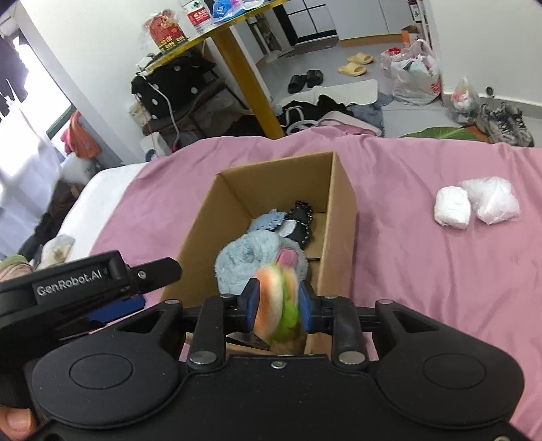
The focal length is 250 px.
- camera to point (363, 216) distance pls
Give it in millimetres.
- 284 millimetres
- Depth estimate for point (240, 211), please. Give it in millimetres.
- 336 millimetres
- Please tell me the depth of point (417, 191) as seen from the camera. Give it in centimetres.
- 27.0 centimetres
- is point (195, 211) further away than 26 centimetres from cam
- yes
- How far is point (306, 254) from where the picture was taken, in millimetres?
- 280 millimetres
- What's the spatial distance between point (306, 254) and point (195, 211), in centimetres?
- 23.0 centimetres
